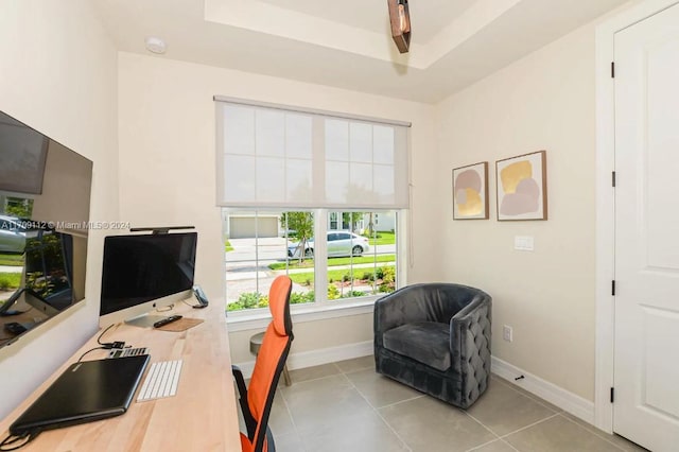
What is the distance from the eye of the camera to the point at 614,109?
6.61ft

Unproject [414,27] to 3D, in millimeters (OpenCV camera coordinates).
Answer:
(595, -1584, 2543)

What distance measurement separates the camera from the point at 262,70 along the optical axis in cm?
278

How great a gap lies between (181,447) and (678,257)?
2.49m

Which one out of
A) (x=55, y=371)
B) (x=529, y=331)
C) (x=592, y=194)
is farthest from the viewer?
(x=529, y=331)

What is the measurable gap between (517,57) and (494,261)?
172cm

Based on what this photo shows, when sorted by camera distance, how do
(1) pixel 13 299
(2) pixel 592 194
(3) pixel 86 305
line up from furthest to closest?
(2) pixel 592 194 → (3) pixel 86 305 → (1) pixel 13 299

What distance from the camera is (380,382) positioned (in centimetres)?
270

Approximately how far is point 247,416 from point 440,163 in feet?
9.97

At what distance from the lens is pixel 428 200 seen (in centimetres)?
356

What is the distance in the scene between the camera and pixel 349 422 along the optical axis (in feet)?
7.11

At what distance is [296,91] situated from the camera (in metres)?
2.98

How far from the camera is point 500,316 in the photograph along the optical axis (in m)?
2.85

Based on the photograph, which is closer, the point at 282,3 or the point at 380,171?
the point at 282,3

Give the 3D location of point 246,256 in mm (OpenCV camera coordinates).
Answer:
(-853, 278, 2934)

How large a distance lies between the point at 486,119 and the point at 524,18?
0.93 meters

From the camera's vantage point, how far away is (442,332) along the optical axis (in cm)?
259

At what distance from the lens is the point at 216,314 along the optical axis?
2.07 metres

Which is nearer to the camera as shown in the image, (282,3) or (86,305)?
(86,305)

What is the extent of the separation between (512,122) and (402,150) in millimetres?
1084

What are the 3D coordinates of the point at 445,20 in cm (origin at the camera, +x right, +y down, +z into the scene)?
(82, -160, 249)

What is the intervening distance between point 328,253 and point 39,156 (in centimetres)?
236

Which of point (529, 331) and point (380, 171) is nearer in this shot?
point (529, 331)
